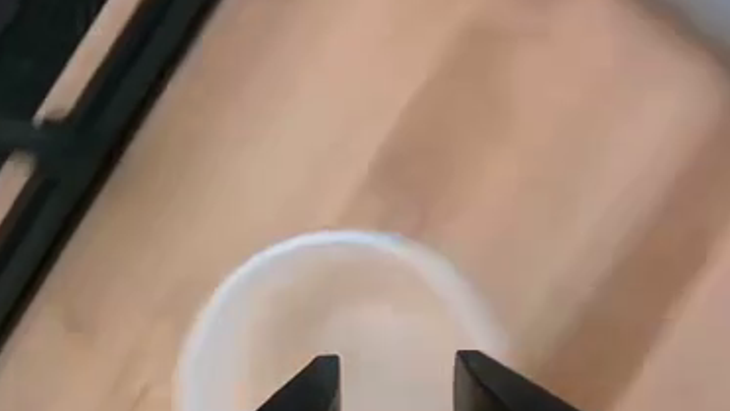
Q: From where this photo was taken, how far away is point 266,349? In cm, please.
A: 26.2cm
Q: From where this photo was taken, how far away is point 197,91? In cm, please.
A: 28.4cm
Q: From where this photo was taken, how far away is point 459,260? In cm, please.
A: 26.1cm
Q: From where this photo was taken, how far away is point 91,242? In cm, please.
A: 27.7cm
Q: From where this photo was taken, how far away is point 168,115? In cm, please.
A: 28.4cm
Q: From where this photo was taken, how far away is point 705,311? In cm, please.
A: 24.9cm
